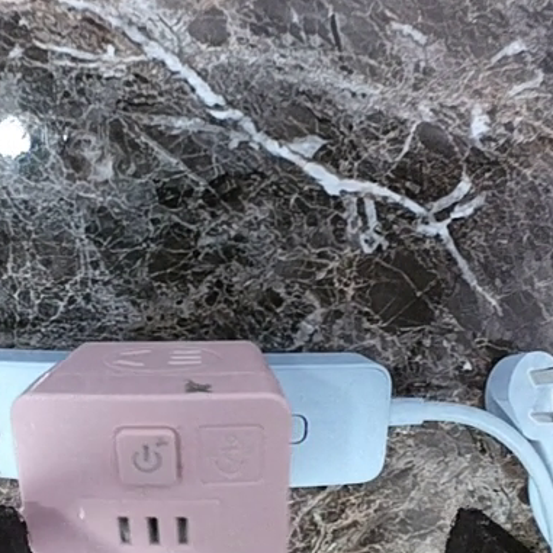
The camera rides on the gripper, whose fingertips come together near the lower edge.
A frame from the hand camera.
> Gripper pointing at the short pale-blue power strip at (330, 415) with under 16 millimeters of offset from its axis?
No.
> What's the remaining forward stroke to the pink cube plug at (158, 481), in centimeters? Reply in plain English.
For the fingertips to be even with the pink cube plug at (158, 481), the arm must advance 0.8 centimeters.
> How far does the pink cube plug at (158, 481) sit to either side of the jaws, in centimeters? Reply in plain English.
The left-right offset of the pink cube plug at (158, 481) with respect to the end effector is 1.7 centimeters left.
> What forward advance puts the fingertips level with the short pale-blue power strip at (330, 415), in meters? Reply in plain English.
Projected onto the approach axis, the distance from the fingertips to the short pale-blue power strip at (330, 415) comes to 0.064 meters.
